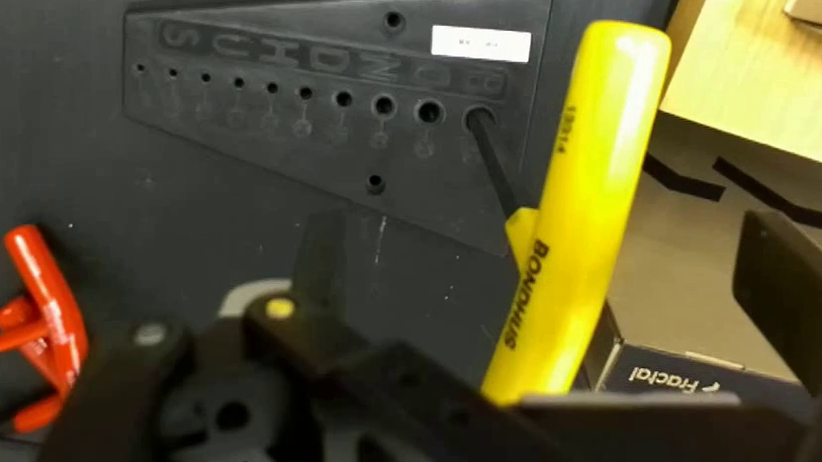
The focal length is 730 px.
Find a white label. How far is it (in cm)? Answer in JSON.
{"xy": [491, 45], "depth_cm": 31.8}
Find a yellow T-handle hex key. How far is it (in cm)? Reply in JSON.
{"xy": [566, 234], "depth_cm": 16.0}
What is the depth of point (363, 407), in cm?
8.7
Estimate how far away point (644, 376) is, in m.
0.530
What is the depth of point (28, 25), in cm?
35.3
